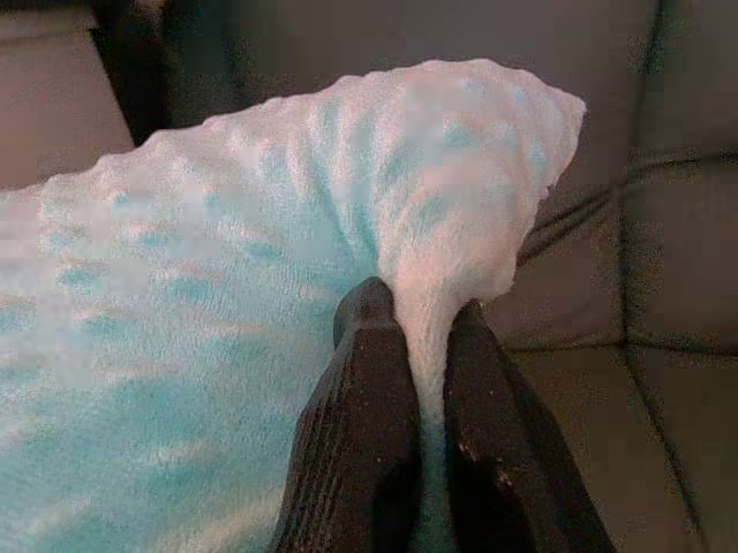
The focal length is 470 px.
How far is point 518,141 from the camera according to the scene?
121 mm

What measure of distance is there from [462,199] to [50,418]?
84mm

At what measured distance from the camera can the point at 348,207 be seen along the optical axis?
0.365ft

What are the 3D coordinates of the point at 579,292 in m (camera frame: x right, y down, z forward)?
(0.270, 0.027, 0.598)

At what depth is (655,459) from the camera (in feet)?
1.564

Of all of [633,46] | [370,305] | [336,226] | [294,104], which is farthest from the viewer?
[633,46]

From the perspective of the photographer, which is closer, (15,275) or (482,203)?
(482,203)

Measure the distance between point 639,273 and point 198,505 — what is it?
2.006ft

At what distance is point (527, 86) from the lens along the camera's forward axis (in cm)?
14.8

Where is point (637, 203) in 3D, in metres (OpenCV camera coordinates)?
(0.322, -0.082, 0.559)

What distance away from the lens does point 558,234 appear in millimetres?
585

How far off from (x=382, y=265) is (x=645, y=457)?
51.2 centimetres

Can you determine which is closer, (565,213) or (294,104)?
(294,104)

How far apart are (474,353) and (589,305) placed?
1.959 ft

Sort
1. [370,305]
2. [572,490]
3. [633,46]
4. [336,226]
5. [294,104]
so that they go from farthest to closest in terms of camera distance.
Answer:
[633,46] → [294,104] → [336,226] → [370,305] → [572,490]

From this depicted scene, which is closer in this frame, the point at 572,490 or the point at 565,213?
the point at 572,490

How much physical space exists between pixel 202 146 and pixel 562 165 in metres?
0.116

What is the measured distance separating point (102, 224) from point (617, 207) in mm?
582

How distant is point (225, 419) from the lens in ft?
0.277

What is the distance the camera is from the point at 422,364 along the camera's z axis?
7.0 cm

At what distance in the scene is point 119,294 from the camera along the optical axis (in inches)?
4.11

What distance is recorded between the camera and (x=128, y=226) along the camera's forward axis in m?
0.123

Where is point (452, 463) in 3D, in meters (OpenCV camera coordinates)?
(0.011, 0.026, 0.062)
